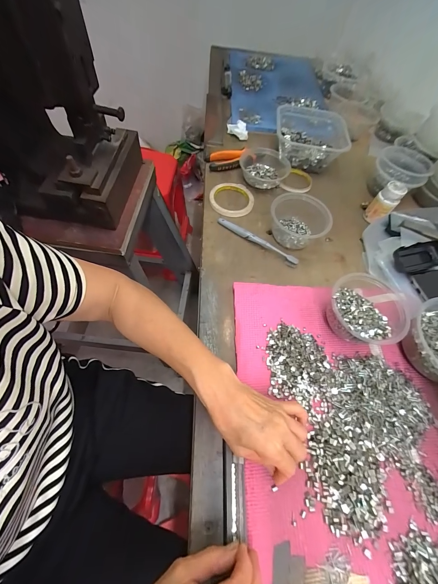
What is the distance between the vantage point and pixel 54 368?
0.282 metres

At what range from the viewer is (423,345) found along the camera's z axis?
0.363 metres

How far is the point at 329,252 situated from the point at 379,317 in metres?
0.177

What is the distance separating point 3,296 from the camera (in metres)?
0.211

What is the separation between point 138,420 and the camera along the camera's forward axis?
43.8cm

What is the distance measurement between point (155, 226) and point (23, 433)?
2.257 feet

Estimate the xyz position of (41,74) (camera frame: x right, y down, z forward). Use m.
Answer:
(-0.246, -0.302, 0.345)

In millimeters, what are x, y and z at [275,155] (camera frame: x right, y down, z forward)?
(136, -328, 595)

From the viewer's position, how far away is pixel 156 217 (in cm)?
77.8

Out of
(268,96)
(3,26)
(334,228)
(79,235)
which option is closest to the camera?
(3,26)

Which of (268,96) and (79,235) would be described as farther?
(268,96)

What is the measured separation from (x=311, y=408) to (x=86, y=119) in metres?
0.592

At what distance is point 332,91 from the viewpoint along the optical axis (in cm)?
75.2

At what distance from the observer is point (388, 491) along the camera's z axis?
0.310 metres

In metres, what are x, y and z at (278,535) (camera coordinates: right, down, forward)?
(0.068, 0.276, 0.282)

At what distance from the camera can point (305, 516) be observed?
291 mm

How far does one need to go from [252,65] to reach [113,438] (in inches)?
45.23

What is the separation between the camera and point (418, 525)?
0.296 m

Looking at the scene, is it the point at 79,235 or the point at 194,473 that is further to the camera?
the point at 79,235

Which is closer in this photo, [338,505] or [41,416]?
[41,416]

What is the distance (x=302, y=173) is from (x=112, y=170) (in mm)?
440

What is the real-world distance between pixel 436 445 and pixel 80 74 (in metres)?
0.747

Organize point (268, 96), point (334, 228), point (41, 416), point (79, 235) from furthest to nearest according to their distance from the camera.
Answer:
point (268, 96), point (334, 228), point (79, 235), point (41, 416)
